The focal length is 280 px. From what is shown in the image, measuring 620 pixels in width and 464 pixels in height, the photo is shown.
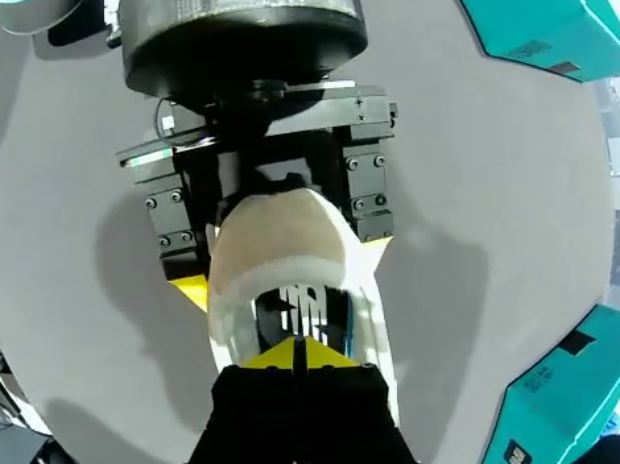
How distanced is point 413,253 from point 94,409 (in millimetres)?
347

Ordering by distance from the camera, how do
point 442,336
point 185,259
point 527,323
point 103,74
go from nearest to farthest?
point 185,259, point 103,74, point 442,336, point 527,323

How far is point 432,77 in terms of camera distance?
0.199 m

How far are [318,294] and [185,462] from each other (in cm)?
25.7

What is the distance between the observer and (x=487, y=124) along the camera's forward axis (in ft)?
0.697

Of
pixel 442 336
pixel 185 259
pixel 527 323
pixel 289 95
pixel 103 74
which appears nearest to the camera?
pixel 289 95

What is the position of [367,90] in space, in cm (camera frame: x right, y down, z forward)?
(2.5, -6.2, 11.0)

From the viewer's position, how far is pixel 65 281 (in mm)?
166

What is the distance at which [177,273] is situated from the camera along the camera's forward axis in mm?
128

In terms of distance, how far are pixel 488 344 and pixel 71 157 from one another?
17.06 inches

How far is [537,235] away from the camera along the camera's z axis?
9.35 inches

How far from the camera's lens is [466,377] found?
0.241 meters

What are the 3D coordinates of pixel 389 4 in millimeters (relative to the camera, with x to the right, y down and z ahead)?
(75, -209, 186)

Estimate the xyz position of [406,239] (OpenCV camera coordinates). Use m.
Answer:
(0.075, 0.005, 0.209)

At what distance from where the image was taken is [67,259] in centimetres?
16.5

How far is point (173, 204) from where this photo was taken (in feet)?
0.398

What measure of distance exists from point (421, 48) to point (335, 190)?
0.514 feet

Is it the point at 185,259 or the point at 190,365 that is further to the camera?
the point at 190,365

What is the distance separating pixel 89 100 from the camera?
0.155 m

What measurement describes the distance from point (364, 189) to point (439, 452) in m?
0.369

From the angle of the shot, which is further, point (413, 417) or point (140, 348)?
point (413, 417)

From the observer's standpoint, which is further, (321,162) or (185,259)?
(321,162)

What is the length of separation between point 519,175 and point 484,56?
130 mm
